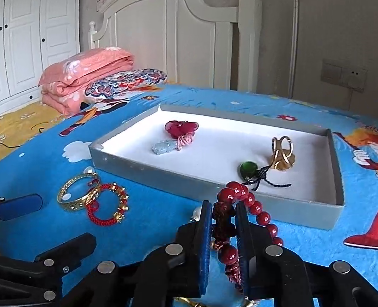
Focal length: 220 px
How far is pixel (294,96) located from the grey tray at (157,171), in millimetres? 766
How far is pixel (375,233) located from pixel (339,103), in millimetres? 703
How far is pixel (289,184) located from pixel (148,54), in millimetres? 1216
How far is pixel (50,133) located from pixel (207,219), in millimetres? 453
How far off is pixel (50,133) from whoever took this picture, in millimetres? 414
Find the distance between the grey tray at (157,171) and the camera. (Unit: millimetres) 218
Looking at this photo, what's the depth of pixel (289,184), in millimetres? 219
